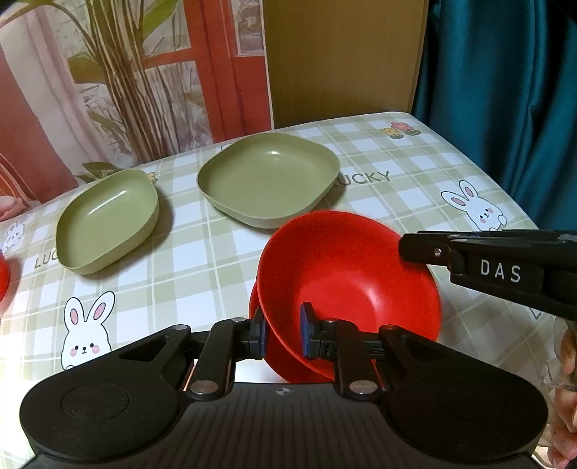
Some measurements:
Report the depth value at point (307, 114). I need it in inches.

16.7

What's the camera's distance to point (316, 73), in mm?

371

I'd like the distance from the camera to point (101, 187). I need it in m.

0.293

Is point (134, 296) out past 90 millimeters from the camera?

yes

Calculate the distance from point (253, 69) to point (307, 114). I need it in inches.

5.1

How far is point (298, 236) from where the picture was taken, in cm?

18.8

